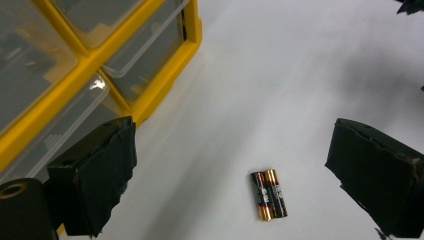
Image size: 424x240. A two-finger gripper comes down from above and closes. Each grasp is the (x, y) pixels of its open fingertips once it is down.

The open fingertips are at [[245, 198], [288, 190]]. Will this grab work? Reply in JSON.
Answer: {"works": true}

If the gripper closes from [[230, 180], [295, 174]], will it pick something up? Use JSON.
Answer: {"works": true}

